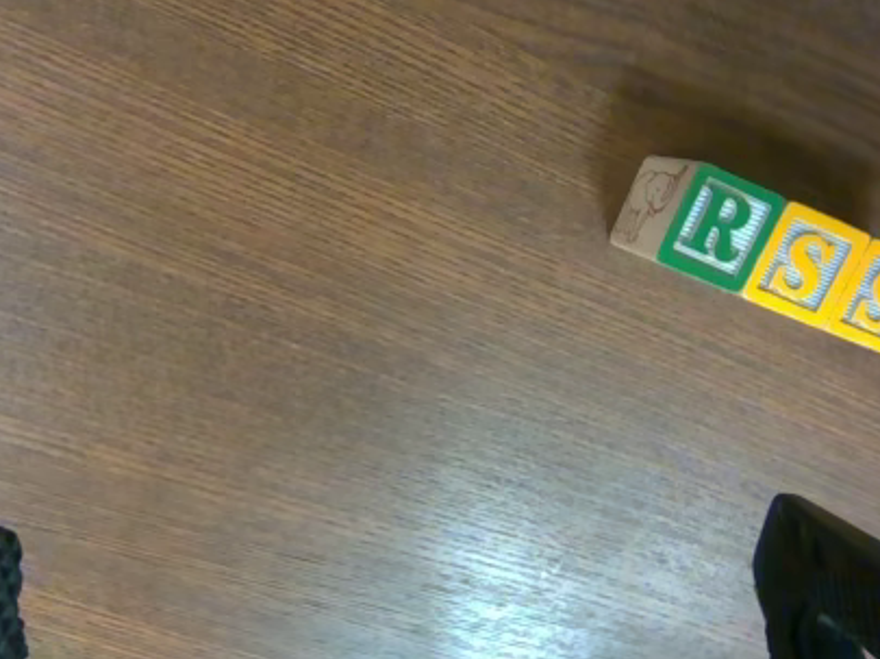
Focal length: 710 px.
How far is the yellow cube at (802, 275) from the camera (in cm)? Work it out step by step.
Actual size ~ 3.1 cm
Edges: (783, 315), (831, 217)
Apparent size = sqrt((831 - 783)**2 + (315 - 217)**2) = 109 px
Depth = focal length * actual size / apparent size = 710 * 3.1 / 109 = 20.2 cm
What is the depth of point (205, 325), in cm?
22.2
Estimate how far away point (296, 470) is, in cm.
23.8
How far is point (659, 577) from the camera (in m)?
0.266
